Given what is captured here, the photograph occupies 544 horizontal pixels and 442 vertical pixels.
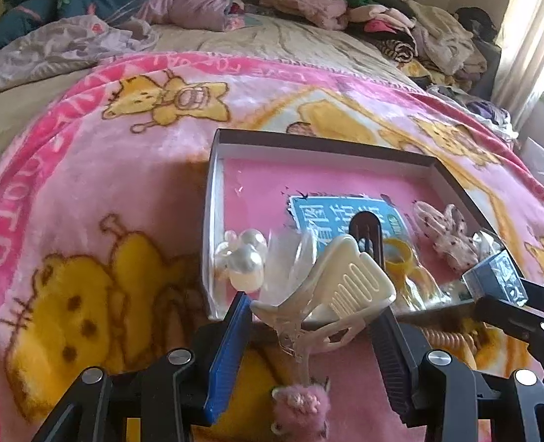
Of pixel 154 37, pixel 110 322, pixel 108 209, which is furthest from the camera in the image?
pixel 154 37

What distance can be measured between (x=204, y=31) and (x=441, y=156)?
3.067 ft

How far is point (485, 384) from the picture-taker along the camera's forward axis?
0.06 m

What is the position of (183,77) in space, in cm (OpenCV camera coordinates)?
(-17.2, -26.8, 51.1)

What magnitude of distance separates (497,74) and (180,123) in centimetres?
197.1

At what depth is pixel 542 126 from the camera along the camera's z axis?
1.20 metres

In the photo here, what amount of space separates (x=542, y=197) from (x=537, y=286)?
0.52 metres

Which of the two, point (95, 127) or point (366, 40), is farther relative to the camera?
point (366, 40)

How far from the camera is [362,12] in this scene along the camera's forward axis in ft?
4.44

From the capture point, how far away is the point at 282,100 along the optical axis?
0.49m

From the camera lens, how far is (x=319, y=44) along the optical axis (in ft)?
3.38

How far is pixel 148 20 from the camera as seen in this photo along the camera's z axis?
3.071 feet

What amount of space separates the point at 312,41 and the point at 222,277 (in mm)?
1129

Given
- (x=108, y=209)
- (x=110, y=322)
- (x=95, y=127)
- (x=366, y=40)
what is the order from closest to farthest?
1. (x=110, y=322)
2. (x=108, y=209)
3. (x=95, y=127)
4. (x=366, y=40)

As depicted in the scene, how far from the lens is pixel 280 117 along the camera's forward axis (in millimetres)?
443

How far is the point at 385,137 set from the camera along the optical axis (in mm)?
479

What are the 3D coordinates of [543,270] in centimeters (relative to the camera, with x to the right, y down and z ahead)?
(38.0, 7.0, 29.9)

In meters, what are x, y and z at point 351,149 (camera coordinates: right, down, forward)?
(0.097, -0.090, 0.361)

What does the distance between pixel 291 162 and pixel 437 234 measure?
0.18 metres

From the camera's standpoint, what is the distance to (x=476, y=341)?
8.76 inches

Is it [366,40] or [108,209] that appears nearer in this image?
[108,209]

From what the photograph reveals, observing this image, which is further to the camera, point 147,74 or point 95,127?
point 147,74

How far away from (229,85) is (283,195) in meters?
0.31
